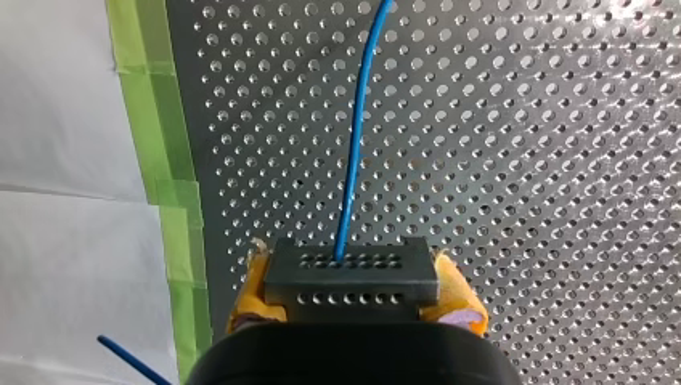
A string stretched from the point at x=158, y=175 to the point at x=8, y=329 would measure 314 millimeters.
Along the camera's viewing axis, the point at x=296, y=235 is 443 millimeters out.
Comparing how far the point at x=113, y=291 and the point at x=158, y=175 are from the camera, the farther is the point at x=113, y=291.
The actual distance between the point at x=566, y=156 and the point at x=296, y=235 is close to 236 millimeters.
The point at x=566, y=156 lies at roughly 383 millimeters from the camera.
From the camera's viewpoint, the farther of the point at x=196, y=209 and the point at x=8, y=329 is the point at x=8, y=329.
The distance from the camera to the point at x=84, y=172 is 447 millimeters.
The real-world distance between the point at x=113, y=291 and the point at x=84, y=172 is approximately 135 millimeters.
